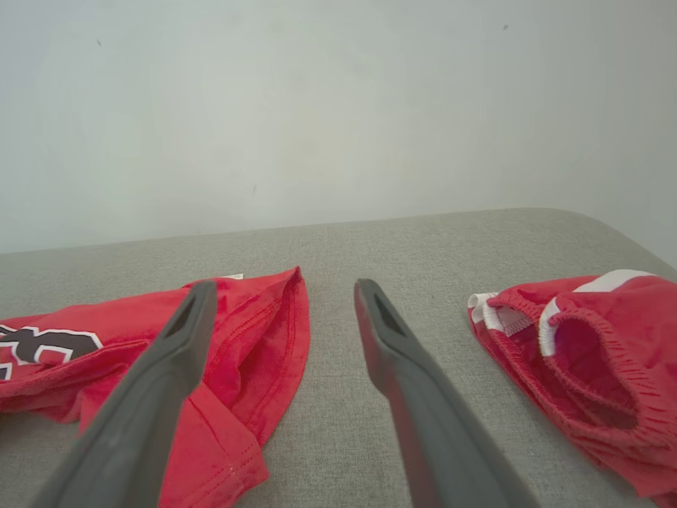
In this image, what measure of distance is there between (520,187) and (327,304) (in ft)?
1.420

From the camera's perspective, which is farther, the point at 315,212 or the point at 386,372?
the point at 315,212

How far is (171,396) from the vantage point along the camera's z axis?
0.069 metres

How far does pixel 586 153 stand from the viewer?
0.552 m

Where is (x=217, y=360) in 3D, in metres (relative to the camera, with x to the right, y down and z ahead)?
(-0.072, 0.064, 0.200)

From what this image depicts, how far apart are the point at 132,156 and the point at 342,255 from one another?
0.399 meters

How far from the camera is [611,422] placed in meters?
0.178

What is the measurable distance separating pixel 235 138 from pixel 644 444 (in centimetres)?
52.4

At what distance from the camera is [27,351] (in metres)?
0.175

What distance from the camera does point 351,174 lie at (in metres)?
0.551

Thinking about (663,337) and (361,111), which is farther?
(361,111)

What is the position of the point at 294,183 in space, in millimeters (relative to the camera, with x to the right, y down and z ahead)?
(-72, -113, 554)

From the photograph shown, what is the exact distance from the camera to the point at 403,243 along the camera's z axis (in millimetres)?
381

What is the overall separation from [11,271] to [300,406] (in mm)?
410

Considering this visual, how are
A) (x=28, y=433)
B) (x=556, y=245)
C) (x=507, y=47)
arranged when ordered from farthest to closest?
(x=507, y=47), (x=556, y=245), (x=28, y=433)

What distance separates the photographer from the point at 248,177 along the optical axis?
543mm

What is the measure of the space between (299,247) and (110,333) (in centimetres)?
21.5

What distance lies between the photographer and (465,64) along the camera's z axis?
48.3cm

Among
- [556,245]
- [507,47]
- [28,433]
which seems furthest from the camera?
[507,47]

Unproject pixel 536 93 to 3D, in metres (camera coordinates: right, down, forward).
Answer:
(0.273, -0.222, 0.506)

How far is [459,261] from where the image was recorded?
1.125ft

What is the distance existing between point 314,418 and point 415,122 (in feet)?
1.452
